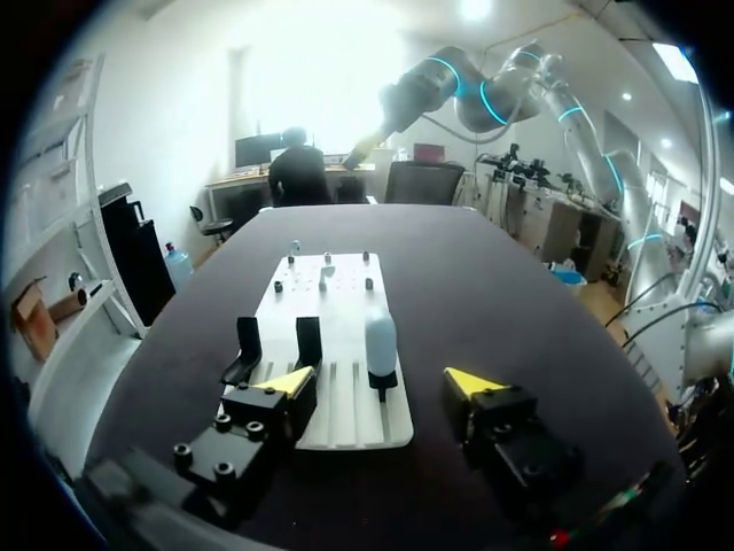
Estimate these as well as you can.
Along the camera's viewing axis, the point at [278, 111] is 2.1 metres out.
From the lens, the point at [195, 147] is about 1.6 metres away.
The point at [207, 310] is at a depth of 0.3 metres.
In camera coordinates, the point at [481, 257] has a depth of 0.4 metres.
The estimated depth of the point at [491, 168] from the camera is 2.1 metres.
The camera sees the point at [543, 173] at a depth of 1.5 metres.
